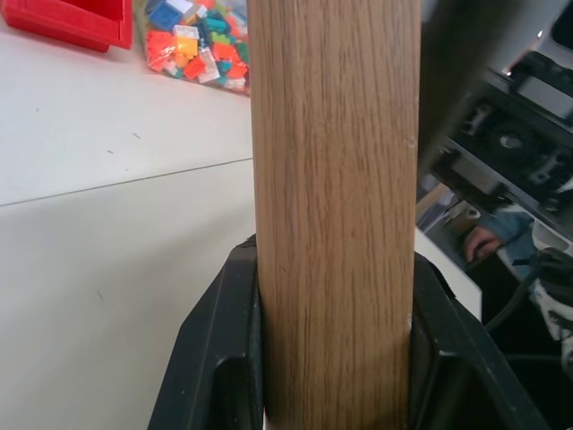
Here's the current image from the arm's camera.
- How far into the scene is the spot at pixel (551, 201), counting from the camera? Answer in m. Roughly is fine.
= 0.13
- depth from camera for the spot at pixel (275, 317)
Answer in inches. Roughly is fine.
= 3
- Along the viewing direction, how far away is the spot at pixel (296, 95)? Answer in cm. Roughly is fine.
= 6
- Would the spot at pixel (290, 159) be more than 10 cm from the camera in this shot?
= No
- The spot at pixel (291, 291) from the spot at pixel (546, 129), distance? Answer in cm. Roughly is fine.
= 12
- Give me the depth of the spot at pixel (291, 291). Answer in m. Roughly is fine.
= 0.07
